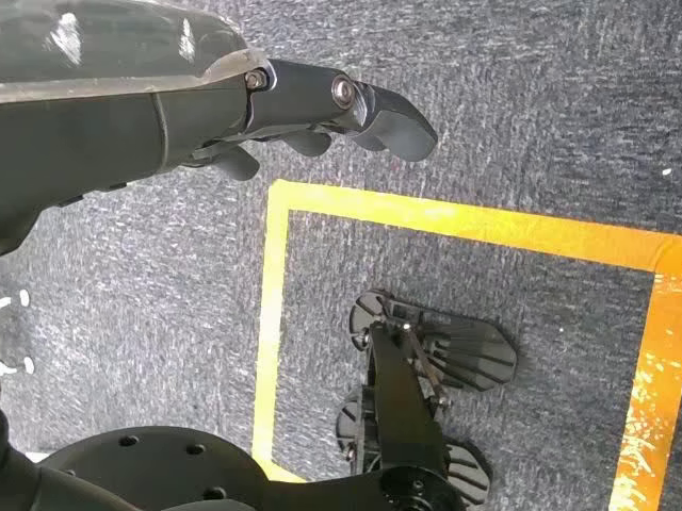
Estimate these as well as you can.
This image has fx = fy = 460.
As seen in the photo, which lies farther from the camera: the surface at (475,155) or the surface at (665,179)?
The surface at (475,155) is the more distant one.
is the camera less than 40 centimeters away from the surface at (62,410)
No
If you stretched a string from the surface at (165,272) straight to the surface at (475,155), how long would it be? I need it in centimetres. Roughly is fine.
approx 37 centimeters
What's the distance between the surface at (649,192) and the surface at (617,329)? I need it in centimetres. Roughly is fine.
approx 10 centimeters
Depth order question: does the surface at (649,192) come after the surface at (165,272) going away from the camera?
No
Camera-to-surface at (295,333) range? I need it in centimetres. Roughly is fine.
Maybe 47 centimeters.
